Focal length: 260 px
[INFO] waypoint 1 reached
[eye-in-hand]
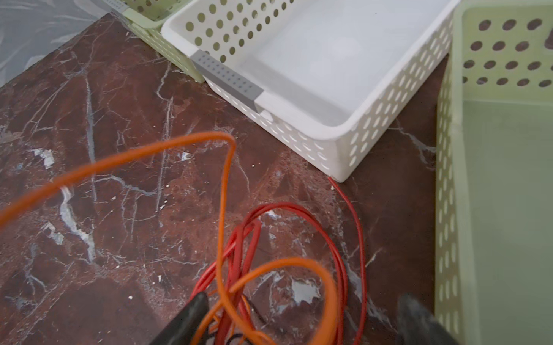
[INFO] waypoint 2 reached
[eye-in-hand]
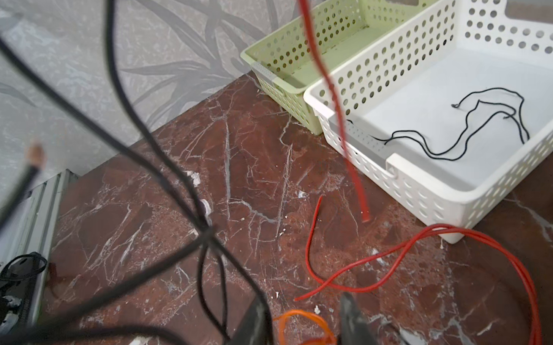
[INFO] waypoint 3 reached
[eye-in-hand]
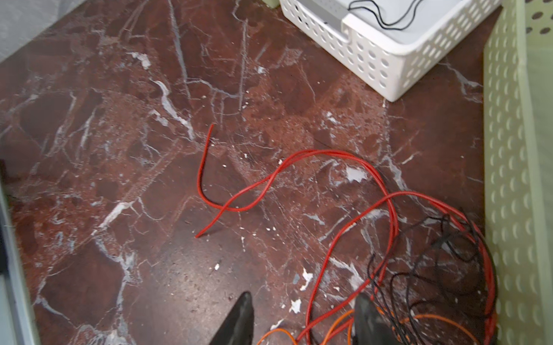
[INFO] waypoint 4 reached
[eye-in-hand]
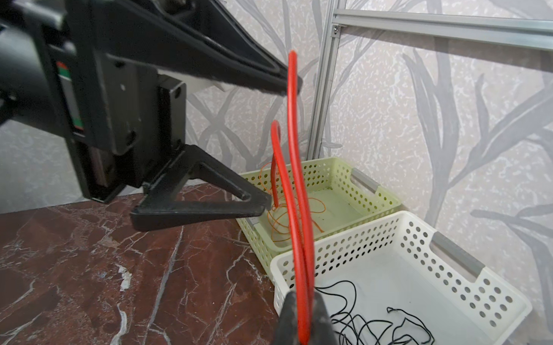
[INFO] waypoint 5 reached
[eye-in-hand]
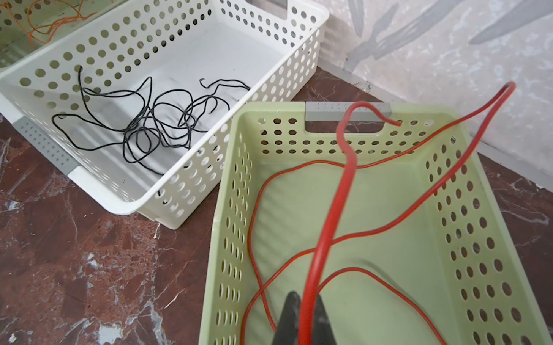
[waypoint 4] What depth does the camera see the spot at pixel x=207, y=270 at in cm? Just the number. 43.6
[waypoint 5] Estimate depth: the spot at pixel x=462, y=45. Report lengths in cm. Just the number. 26.7
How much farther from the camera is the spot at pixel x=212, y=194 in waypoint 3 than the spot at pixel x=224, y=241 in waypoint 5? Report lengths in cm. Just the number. 8.7
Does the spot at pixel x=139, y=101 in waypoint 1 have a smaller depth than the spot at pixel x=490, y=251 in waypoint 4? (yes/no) Yes
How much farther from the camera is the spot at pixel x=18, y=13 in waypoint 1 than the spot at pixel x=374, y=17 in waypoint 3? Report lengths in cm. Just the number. 16.0
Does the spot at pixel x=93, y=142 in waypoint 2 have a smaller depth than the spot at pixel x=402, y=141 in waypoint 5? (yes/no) No
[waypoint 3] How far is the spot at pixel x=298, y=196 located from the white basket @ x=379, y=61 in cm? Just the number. 14.1
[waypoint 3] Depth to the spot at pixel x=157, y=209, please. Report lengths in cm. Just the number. 29.9
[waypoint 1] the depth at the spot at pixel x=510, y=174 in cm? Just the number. 18.0
